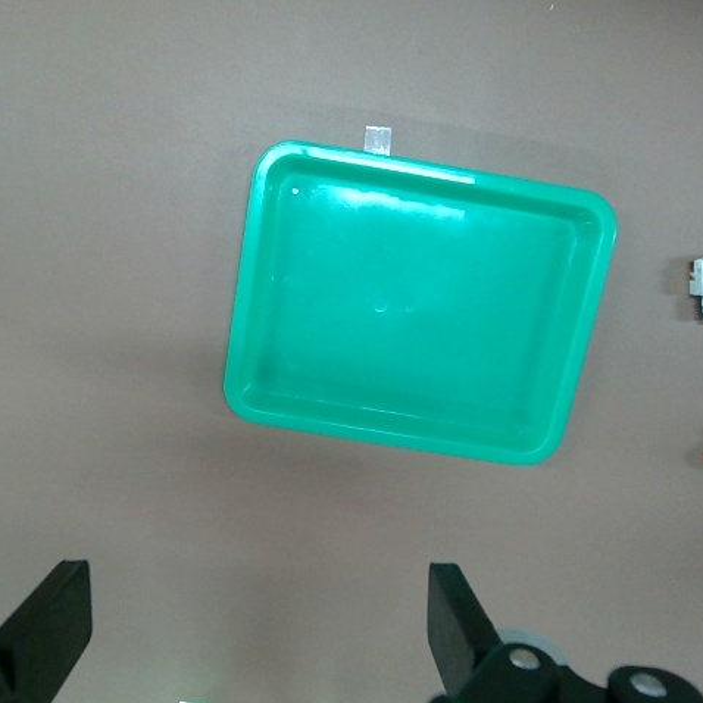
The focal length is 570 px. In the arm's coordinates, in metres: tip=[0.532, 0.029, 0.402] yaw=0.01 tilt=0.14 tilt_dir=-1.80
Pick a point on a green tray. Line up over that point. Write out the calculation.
Green tray: at (415, 308)
Going straight down, the gripper lands at: (300, 327)
Error right in the picture ≈ 0.113 m
Error up in the picture ≈ 0.017 m
Picture right, in the arm's axes = (cos(yaw), sin(yaw)) = (cos(0.01), sin(0.01)) = (1.000, 0.010)
Picture up, in the arm's axes = (-sin(yaw), cos(yaw)) = (-0.010, 1.000)
Move = error right × picture right + error up × picture up = 0.113 × (1.000, 0.010) + 0.017 × (-0.010, 1.000) = (0.113, 0.018) m
Target = tip + move = (0.532, 0.029) + (0.113, 0.018) = (0.645, 0.047) m
Length of the move = √(0.113² + 0.018²) = 0.114 m
Lined up before moving (within 0.02 m)? 0.114 ≥ 0.02, so no
